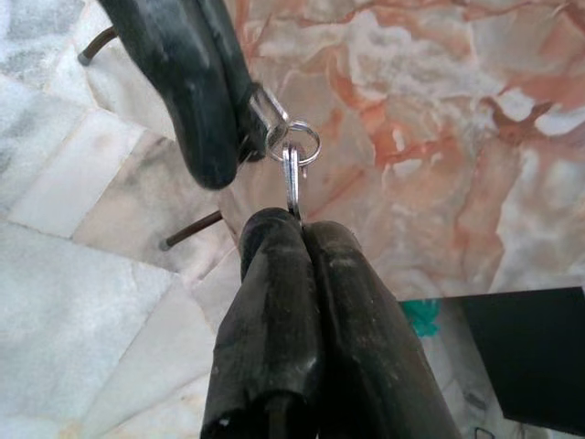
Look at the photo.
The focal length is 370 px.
From the viewpoint of this photo, the spot at pixel (360,260) is 2.8 inches away.
Looking through the camera, the spot at pixel (222,254) is about 35.4 inches away.
From the camera's viewpoint, the closer of the spot at pixel (395,287) and the spot at pixel (218,236) is the spot at pixel (395,287).
In camera coordinates, the spot at pixel (392,68) has a depth of 14.1 inches.
In this image, the depth of the spot at pixel (483,203) is roughly 13.3 inches.
The spot at pixel (24,149) lies at roughly 29.2 inches from the camera.
